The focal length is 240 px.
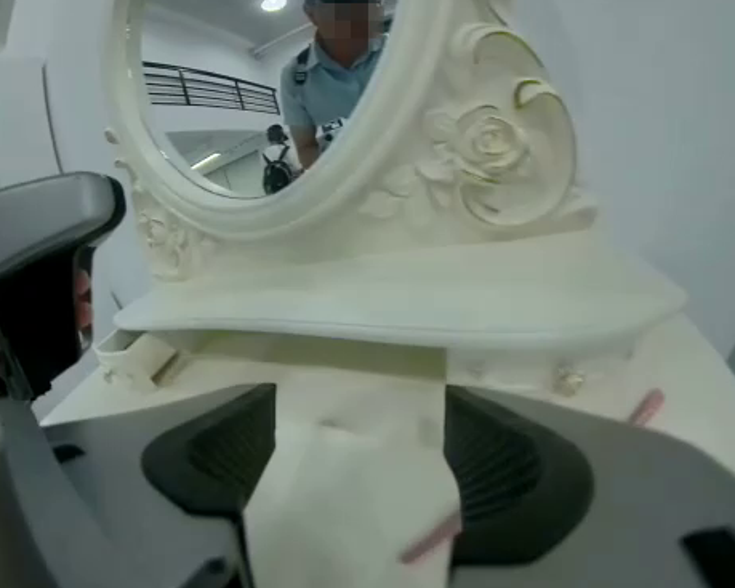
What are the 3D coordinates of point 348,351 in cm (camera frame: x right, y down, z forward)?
(-2.2, 6.6, 27.3)

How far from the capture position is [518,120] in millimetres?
160

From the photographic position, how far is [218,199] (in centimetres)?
28.1

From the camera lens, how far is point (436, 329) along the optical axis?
14.9 cm

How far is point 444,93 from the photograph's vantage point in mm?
163

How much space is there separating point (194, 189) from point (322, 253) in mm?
218

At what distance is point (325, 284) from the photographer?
0.241 m

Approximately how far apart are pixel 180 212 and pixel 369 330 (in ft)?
1.084

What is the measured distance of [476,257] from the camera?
0.220m

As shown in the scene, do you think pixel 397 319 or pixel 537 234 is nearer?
pixel 397 319

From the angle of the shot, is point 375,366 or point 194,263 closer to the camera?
point 375,366

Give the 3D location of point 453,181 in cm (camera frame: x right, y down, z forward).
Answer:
(8.2, -10.3, 20.5)

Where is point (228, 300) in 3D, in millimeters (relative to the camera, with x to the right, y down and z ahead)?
(-169, 10, 269)

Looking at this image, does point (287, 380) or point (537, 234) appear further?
point (287, 380)

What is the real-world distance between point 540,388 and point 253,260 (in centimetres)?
35.5

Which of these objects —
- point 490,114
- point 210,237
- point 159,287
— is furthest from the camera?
point 159,287

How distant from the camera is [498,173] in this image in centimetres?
18.1

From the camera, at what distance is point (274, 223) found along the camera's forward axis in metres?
0.264

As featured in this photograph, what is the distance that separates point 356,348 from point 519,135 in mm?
265

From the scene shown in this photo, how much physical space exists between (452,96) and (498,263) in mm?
152

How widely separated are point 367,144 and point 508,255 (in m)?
0.166

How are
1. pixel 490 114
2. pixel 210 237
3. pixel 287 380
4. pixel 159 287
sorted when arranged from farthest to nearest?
pixel 159 287
pixel 210 237
pixel 287 380
pixel 490 114

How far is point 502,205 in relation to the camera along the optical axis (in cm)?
20.8
